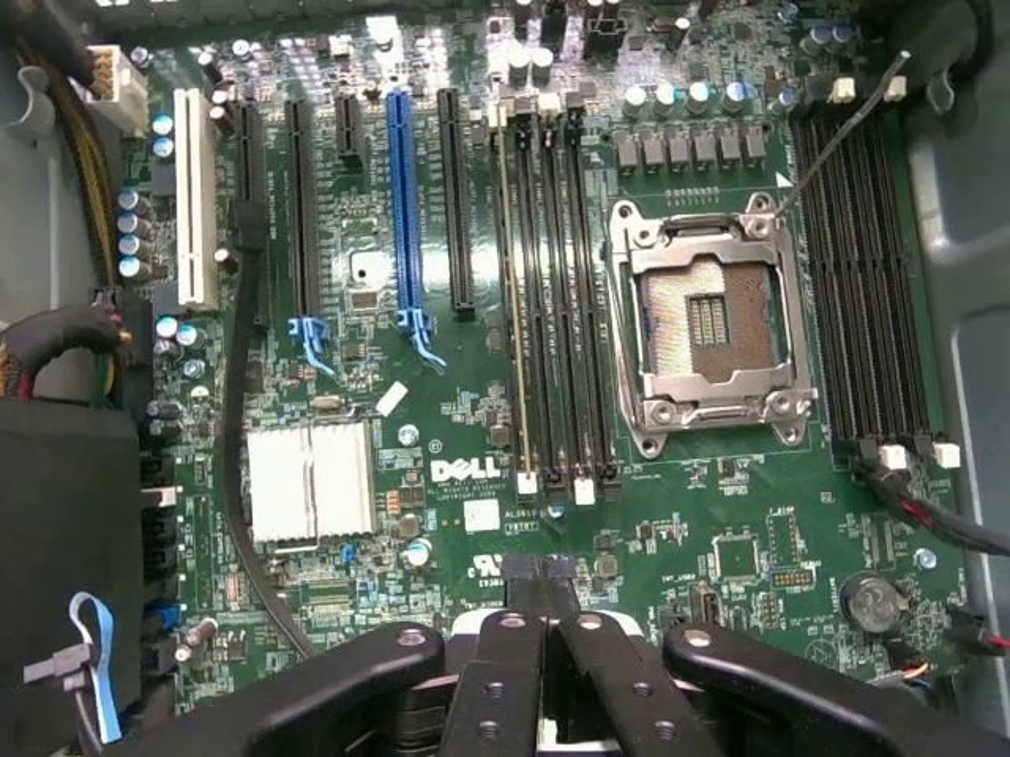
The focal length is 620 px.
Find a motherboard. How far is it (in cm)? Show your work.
Position in the image: (559, 327)
Edge pixels: (156, 364), (929, 328)
Size in pixels = sqrt((929 - 156)^2 + (364 - 328)^2) = 774 px
Physical size: about 31.0 cm
Distance from the camera = focal length * physical size / size in pixels = 620 * 31.0 / 774 = 24.8 cm
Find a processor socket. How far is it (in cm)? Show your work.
Position in the image: (703, 287)
Edge pixels: (702, 215), (719, 425)
Size in pixels = sqrt((719 - 702)^2 + (425 - 215)^2) = 211 px
Physical size: about 8.4 cm
Distance from the camera = focal length * physical size / size in pixels = 620 * 8.4 / 211 = 24.7 cm
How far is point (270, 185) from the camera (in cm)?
25.2
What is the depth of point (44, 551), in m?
0.169
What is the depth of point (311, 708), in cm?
8.2
